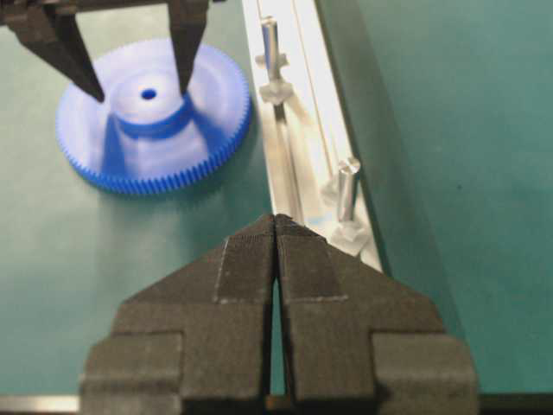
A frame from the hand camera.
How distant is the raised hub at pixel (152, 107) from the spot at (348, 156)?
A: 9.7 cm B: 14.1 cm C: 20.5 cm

B

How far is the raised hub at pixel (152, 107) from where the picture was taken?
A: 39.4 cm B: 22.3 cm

A

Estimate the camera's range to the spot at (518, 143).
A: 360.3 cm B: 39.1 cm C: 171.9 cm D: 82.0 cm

B

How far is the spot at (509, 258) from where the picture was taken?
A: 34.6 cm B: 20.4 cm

A

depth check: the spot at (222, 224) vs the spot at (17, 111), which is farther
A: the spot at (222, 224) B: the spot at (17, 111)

B

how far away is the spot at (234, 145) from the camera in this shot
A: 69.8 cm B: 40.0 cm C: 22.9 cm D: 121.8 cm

B

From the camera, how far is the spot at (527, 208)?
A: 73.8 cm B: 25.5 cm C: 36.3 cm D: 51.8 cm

C

